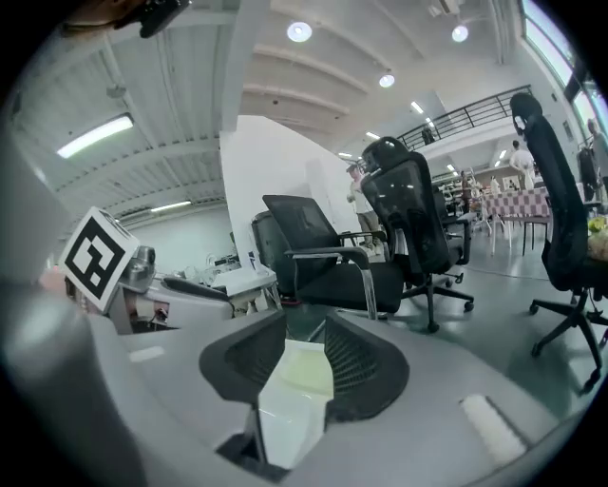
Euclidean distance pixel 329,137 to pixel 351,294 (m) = 7.41
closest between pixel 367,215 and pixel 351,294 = pixel 351,294
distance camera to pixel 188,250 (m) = 3.80
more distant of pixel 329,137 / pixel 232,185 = pixel 329,137
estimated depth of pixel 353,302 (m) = 0.51
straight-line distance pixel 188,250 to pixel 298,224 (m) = 4.81
